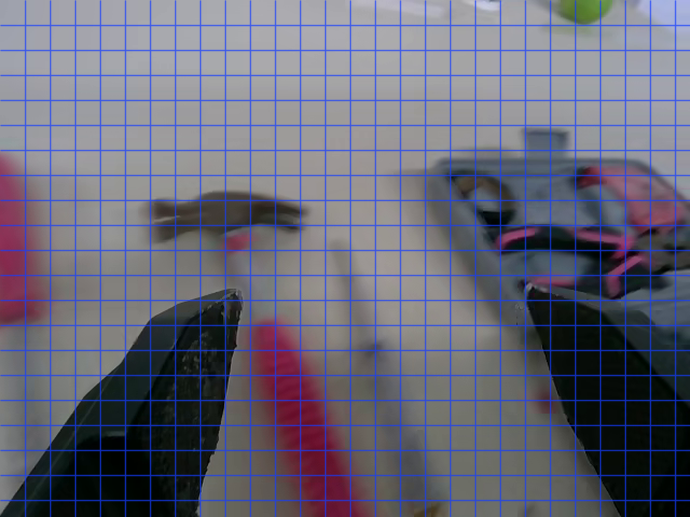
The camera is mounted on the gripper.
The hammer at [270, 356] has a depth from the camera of 152 millimetres.
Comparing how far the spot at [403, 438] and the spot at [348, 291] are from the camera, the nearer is the spot at [403, 438].
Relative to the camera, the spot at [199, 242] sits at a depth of 184 millimetres.
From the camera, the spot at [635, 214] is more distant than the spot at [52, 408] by 133 millimetres.
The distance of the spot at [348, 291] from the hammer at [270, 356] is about 49 millimetres.
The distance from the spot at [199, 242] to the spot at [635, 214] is 261 millimetres.
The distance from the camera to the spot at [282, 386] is 147 millimetres.
